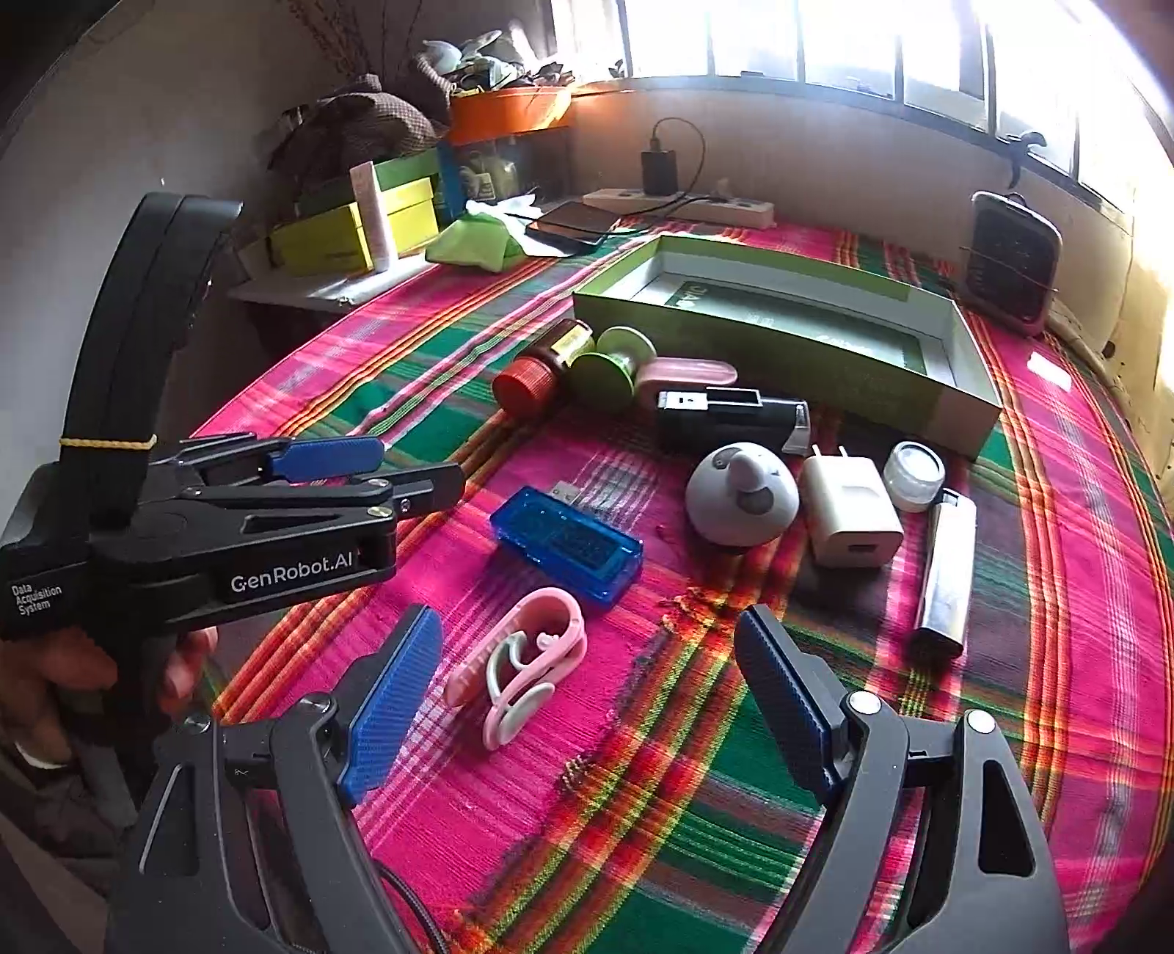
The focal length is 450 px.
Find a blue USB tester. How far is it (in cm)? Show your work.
Position in the image: (564, 542)
Edges: (543, 572), (589, 513)
Span in the image = sqrt((589 - 543)**2 + (572 - 513)**2) = 75 px
Real span ~ 2.6 cm
Depth = focal length * real span / span in the image = 450 * 2.6 / 75 = 15.6 cm
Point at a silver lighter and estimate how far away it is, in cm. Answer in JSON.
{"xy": [946, 572], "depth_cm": 12.6}
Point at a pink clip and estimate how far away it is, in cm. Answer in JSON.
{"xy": [524, 660], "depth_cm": 12.7}
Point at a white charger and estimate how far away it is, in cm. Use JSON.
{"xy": [850, 511], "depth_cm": 13.8}
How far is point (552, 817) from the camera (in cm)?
10.1
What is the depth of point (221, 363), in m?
0.830
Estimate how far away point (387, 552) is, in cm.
11.1
